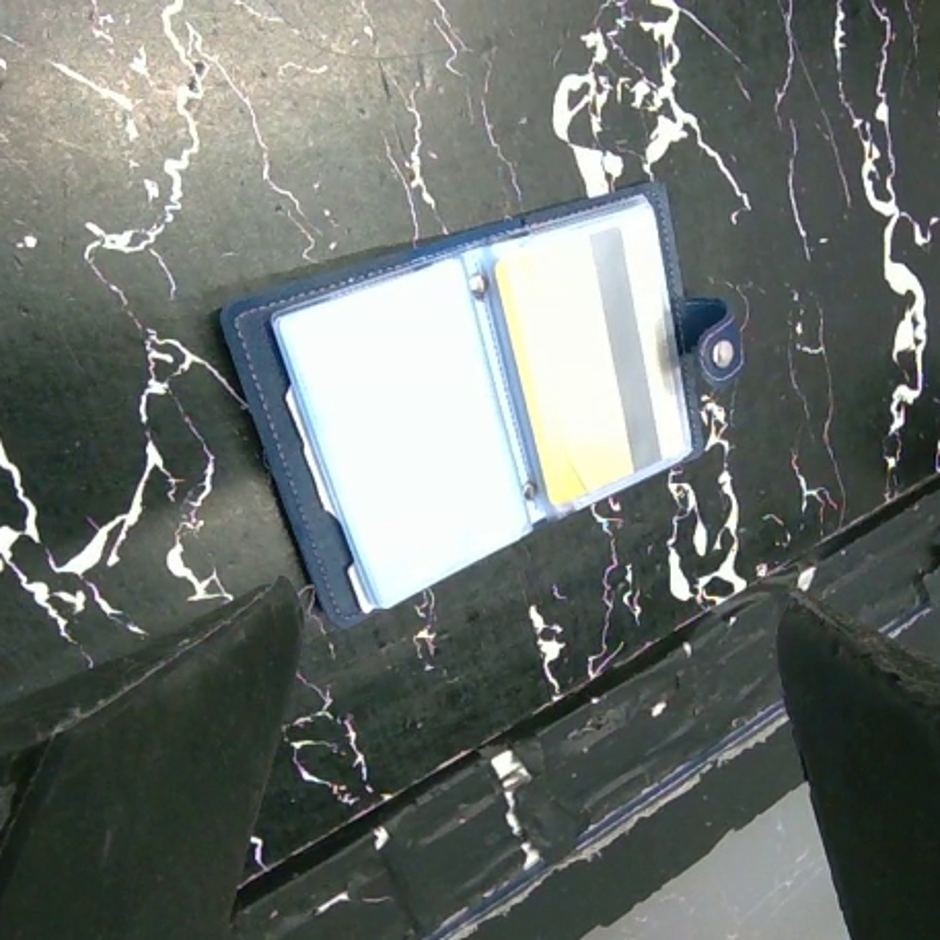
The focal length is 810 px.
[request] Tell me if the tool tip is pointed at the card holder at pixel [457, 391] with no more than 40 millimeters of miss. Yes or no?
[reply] No
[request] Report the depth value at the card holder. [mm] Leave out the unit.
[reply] 252
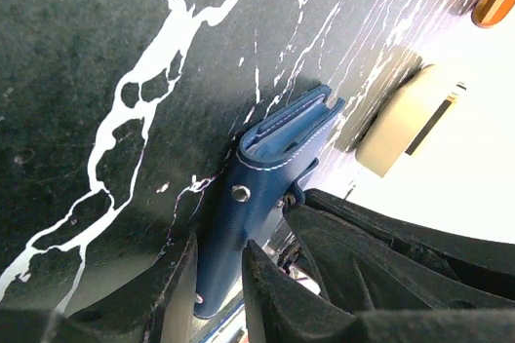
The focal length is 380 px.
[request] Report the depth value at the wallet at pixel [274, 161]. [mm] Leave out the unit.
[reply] 126
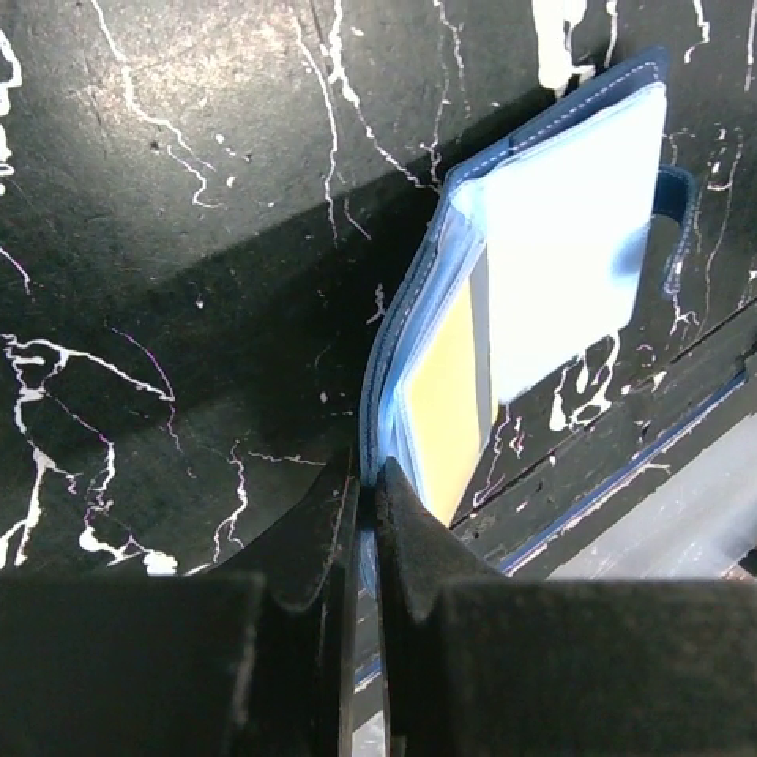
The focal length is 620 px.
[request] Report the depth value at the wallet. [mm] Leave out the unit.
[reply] 186
